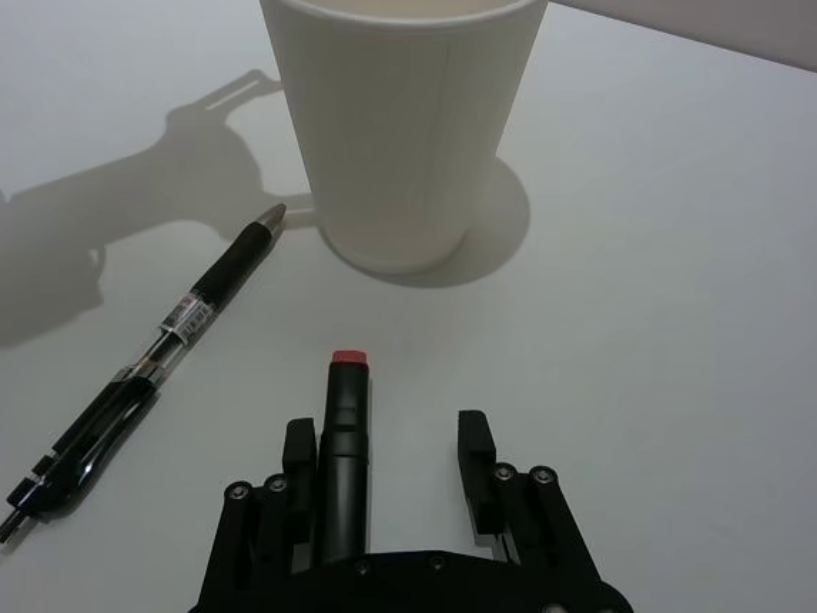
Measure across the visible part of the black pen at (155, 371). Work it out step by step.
True span ≈ 13.9 cm
Edges: (5, 543), (278, 232)
Span in pixels = √((278 - 5)² + (543 - 232)²) = 414 px
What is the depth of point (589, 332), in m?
0.21
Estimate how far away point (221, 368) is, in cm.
20.1
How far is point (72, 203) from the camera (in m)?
0.25
